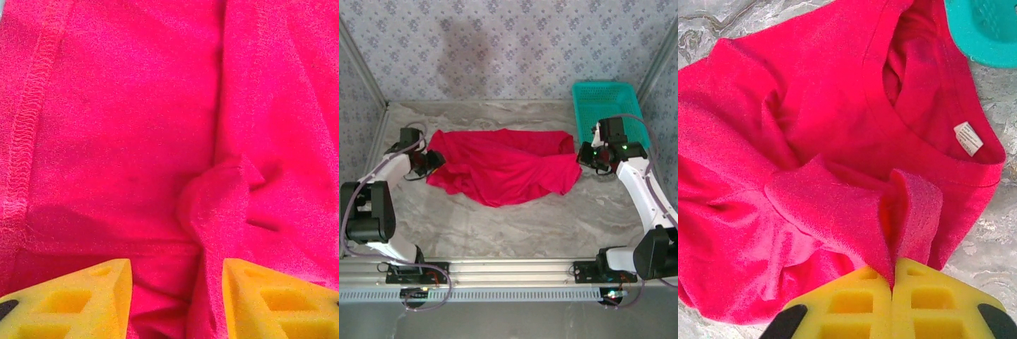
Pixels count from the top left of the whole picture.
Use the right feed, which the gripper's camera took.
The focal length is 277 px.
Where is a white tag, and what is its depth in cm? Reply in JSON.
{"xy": [969, 138], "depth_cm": 23.9}
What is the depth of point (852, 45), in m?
0.266
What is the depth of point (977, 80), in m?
0.250
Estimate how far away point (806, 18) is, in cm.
31.1
